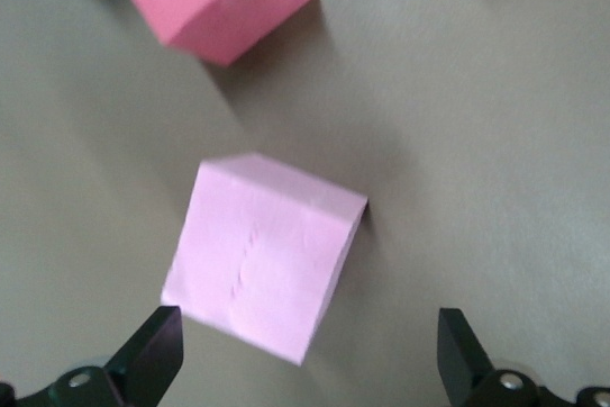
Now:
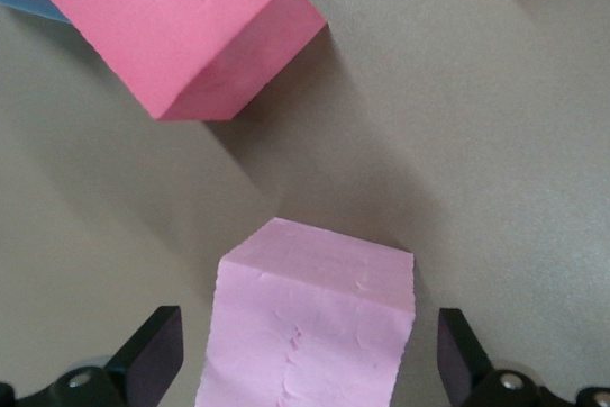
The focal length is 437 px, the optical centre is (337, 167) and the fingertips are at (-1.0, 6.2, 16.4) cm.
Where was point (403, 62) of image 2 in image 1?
[379, 32]
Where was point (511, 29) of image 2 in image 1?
[472, 16]
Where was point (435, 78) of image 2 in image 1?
[404, 49]
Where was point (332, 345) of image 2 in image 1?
[282, 244]
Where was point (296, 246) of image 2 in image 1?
[266, 172]
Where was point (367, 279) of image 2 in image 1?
[321, 199]
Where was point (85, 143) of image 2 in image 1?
[99, 72]
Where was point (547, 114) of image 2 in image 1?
[494, 91]
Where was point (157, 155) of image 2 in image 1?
[160, 89]
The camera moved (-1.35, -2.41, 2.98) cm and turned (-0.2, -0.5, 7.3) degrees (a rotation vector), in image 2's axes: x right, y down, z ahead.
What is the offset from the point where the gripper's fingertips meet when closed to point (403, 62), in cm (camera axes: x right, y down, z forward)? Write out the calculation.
In image 1: (379, 32)
Lens distortion: small
Without the rotation = (379, 32) rotated by (0.2, 0.5, -7.3) degrees = (365, 26)
Parallax in x = 365 - 403 = -38 px
Pixels from centre = 365 - 337 = 28 px
Depth = (focal length · move right - pixels from centre · move ahead) / parallax = (437 · (-1.35) - 28 · 2.98) / (-38) = (-589.95 - 83.44) / (-38) = -673.39 / (-38) = 17.7 cm
Right of the camera = (x - centre x) · depth / focal length = (403 - 337) · 17.7 / 437 = 2.7 cm
Down from the camera = (y - centre y) · depth / focal length = (62 - 167) · 17.7 / 437 = -4.3 cm
Offset = (right, down, depth) - fingertips = (2.7, -4.3, 17.7) - (-1.0, 6.2, 16.4) = (3.7, -10.5, 1.3) cm
Between the fingers? no
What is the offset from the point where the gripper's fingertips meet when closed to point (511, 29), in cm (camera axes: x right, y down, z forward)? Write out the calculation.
In image 1: (472, 16)
Lens distortion: small
Without the rotation = (472, 16) rotated by (0.2, 0.5, -7.3) degrees = (456, -2)
Parallax in x = 456 - 511 = -55 px
Pixels from centre = 456 - 337 = 119 px
Depth = (focal length · move right - pixels from centre · move ahead) / parallax = (437 · (-1.35) - 119 · 2.98) / (-55) = (-589.95 - 354.62) / (-55) = -944.57 / (-55) = 17.2 cm
Right of the camera = (x - centre x) · depth / focal length = (511 - 337) · 17.2 / 437 = 6.8 cm
Down from the camera = (y - centre y) · depth / focal length = (29 - 167) · 17.2 / 437 = -5.4 cm
Offset = (right, down, depth) - fingertips = (6.8, -5.4, 17.2) - (-1.0, 6.2, 16.4) = (7.8, -11.6, 0.8) cm
Between the fingers? no
